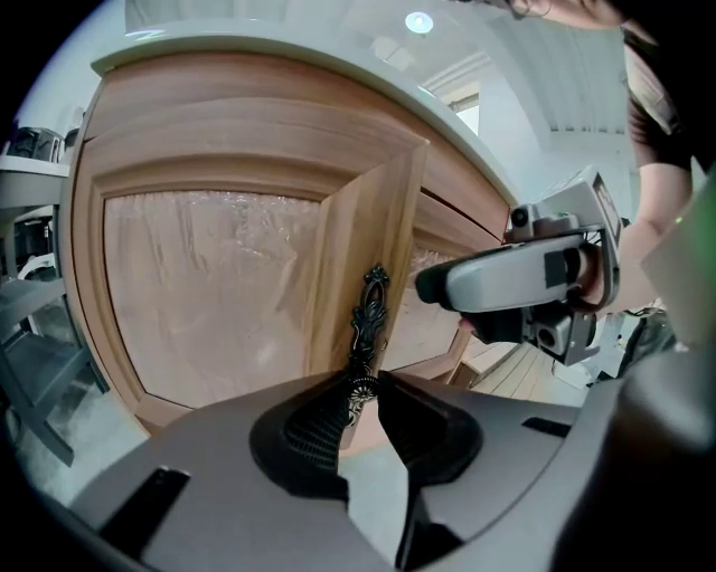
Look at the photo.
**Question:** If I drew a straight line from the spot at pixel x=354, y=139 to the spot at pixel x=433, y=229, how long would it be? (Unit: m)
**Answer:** 0.117 meters

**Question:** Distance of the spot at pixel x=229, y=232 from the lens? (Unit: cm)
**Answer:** 9.0 centimeters

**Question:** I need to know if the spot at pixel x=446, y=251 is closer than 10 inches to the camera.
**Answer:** Yes

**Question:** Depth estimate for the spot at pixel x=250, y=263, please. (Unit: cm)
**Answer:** 10.0 centimeters

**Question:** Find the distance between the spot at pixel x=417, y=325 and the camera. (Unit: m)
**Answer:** 0.223 meters

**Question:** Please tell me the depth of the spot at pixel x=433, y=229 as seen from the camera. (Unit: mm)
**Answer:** 168 millimeters

